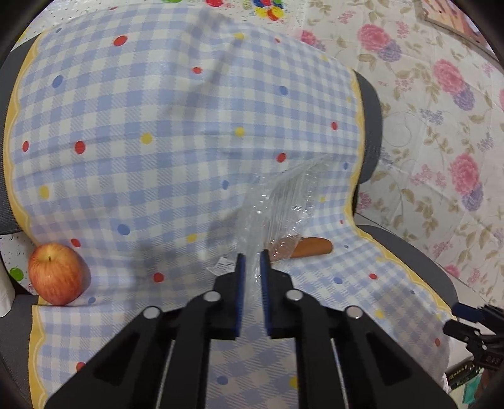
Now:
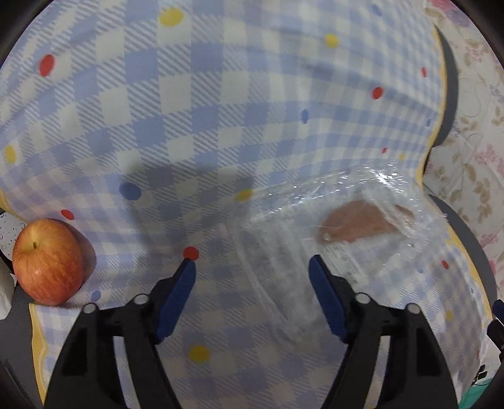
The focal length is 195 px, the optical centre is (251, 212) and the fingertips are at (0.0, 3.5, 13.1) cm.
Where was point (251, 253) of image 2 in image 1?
[198, 276]
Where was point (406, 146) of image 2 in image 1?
[325, 190]
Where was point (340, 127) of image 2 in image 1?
[254, 187]
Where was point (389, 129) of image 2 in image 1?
[302, 180]
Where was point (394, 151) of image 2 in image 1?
[313, 196]
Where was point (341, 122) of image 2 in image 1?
[254, 184]
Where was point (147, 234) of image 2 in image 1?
[131, 260]
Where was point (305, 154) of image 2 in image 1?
[230, 209]
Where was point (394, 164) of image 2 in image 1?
[315, 206]
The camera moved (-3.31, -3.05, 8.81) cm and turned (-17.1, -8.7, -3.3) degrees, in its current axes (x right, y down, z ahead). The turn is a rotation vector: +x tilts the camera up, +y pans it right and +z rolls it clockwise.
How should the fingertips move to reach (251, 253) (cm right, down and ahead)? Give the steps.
In image 1: (198, 276)
Lens distortion: too large to triangulate
Depth by eye ~ 16.8 cm
Right of the camera = (x - centre x) * depth / focal length = (251 - 251) * 16.8 / 195 = 0.0 cm
Down from the camera = (y - centre y) * depth / focal length = (253 - 212) * 16.8 / 195 = 3.5 cm
From the fingertips = (right, down, depth) - fingertips = (0.0, 3.5, 16.8) - (0.0, 3.5, 13.1) = (0.0, 0.0, 3.7) cm
Between the fingers? no
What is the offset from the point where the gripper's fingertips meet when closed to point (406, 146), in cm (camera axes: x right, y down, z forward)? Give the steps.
In image 1: (325, 190)
Lens distortion: too large to triangulate
Depth by eye ~ 19.7 cm
Right of the camera ~ 22.0 cm
Down from the camera ~ -9.4 cm
From the fingertips = (right, down, depth) - fingertips = (22.0, -9.4, 19.7) - (0.0, 3.5, 13.1) = (22.0, -12.9, 6.6) cm
Between the fingers? no
